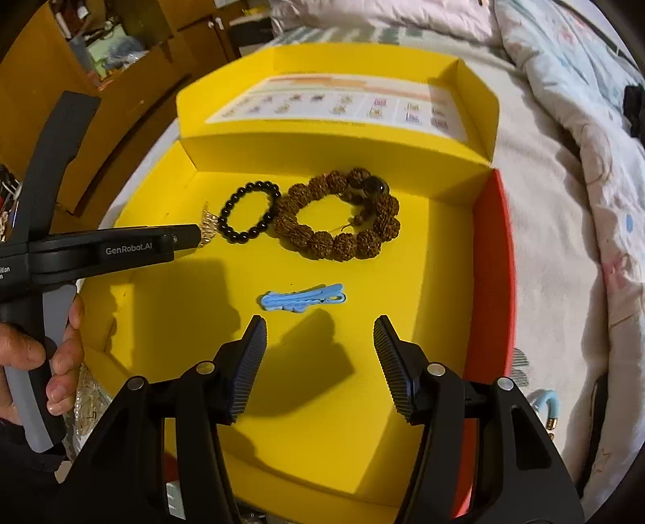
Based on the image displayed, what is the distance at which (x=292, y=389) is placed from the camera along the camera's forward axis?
0.15 meters

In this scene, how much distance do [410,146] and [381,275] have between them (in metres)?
0.10

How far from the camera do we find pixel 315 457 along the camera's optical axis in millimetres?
124

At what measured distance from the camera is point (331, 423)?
0.442 feet

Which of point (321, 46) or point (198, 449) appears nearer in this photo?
point (198, 449)

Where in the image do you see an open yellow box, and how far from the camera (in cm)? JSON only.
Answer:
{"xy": [383, 443], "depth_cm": 12.3}

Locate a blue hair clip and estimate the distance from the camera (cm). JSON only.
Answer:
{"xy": [302, 298], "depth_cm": 16.8}

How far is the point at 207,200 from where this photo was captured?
250 mm

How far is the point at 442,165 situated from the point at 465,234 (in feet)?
0.20

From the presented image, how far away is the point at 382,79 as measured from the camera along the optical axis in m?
0.28

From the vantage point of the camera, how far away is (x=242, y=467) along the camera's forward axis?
0.378ft

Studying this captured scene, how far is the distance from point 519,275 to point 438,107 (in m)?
0.19

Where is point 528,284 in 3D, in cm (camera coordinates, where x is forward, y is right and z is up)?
(15.8, 18.1, -2.2)

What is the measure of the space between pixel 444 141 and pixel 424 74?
0.23 m

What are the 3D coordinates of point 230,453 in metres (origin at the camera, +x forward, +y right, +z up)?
(0.129, -0.062, -0.138)

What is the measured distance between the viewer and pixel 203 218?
0.23 meters

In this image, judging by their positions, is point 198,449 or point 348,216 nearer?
point 198,449

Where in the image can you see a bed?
(556, 194)

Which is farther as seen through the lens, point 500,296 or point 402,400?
point 500,296

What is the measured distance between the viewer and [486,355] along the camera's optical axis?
113 mm
